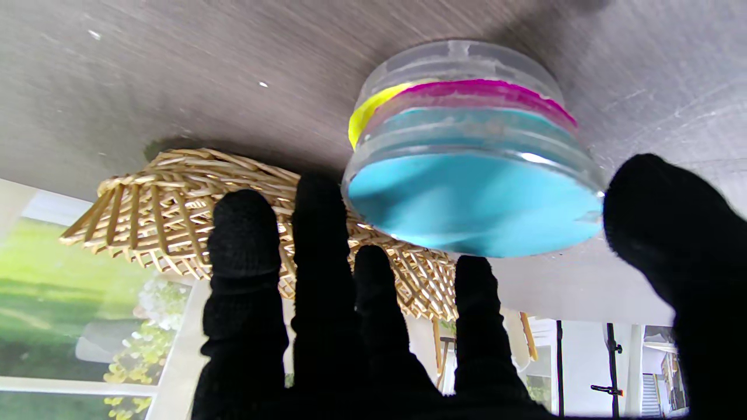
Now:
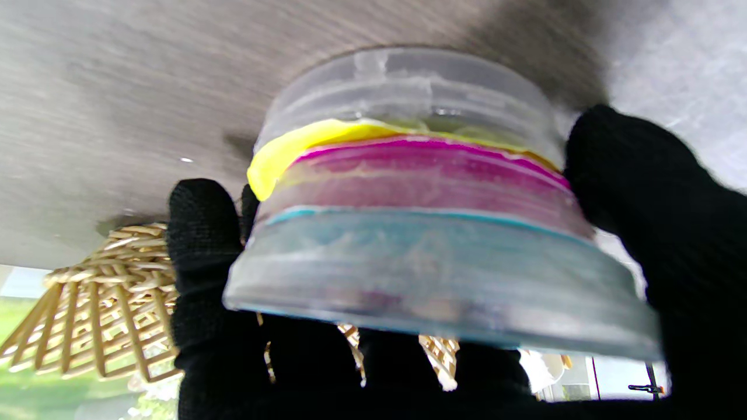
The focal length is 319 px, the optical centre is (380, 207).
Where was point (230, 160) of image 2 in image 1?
[300, 89]
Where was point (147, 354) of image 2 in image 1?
[202, 245]
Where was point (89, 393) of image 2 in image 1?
[98, 313]
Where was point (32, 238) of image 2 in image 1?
[78, 154]
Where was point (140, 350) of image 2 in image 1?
[196, 241]
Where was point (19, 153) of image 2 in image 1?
[126, 61]
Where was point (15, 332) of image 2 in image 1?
[79, 221]
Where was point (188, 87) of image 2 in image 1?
[295, 20]
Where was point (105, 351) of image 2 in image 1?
[167, 238]
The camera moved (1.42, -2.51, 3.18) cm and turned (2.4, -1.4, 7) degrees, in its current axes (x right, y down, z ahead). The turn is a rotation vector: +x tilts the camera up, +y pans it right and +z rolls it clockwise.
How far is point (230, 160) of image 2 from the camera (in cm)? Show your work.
Same point in image 1: (300, 89)
Lens distortion: small
Corrected for the turn = (300, 89) rotated by (-2.4, 1.4, -7) degrees = (297, 114)
Shift in x = 297 - 230 = 67 px
Pixels from centre = 297 - 380 = -83 px
Depth = (focal length * move right - pixels from centre * move ahead) / shift = (319 * 1.42 - (-83) * 3.18) / 67 = (452.98 - (-263.94)) / 67 = 716.92 / 67 = 10.7 cm
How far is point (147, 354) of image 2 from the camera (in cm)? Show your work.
Same point in image 1: (202, 245)
Lens distortion: small
Corrected for the turn = (202, 245) rotated by (-2.4, 1.4, -7) degrees = (218, 279)
Shift in y = 279 - 354 = -75 px
Pixels from centre = 279 - 207 = 72 px
Depth = (focal length * move down - pixels from centre * move ahead) / shift = (319 * (-2.51) - 72 * 3.18) / (-75) = (-800.69 - 228.96) / (-75) = -1029.65 / (-75) = 13.7 cm
